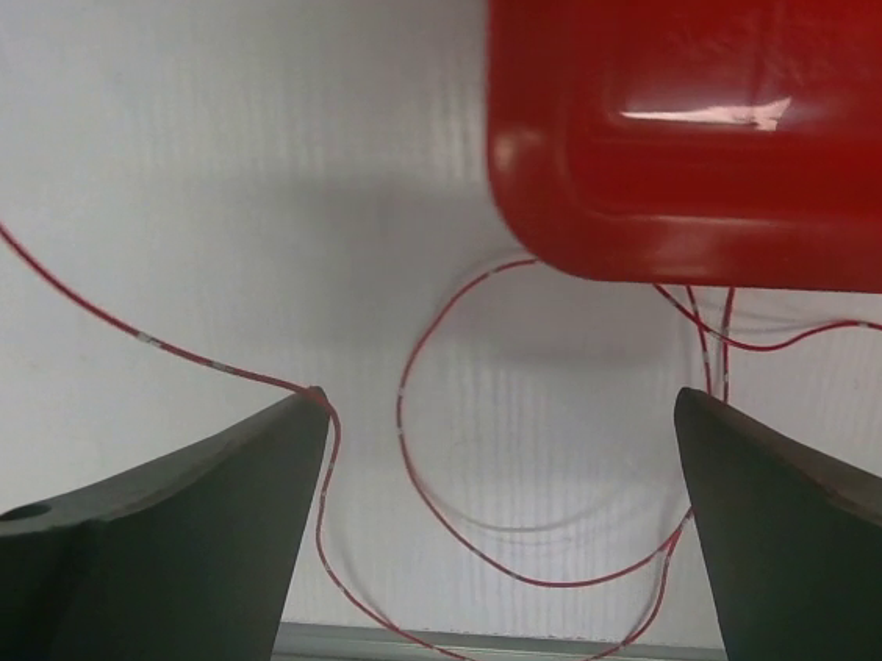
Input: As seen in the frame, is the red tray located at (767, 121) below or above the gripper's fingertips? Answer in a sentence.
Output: The red tray located at (767, 121) appears above the gripper's fingertips in the frame.
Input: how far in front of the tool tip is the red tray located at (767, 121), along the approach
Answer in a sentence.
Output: The forward distance from the fingertips along the gripper's pointing direction to the red tray is 6.2 cm.
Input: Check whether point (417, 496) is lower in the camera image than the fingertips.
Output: Yes.
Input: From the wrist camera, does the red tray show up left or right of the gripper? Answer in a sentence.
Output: Relative to the gripper, the red tray is on the right.
